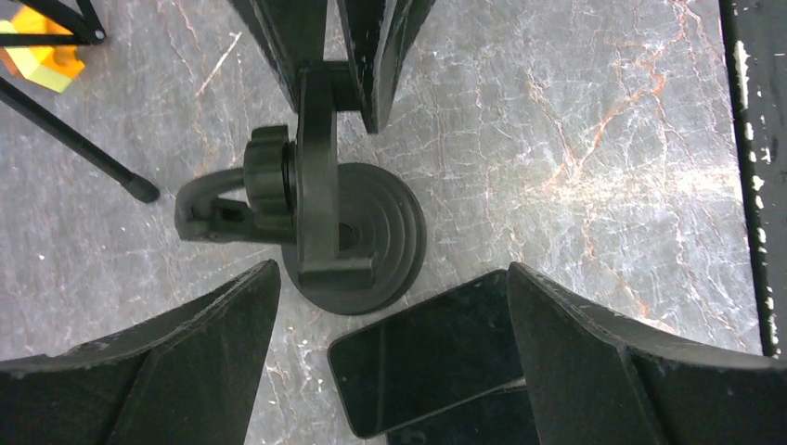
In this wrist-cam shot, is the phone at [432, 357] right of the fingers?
Yes.
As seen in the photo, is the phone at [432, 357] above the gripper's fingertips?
No.
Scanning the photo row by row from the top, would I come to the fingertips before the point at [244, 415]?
Yes.
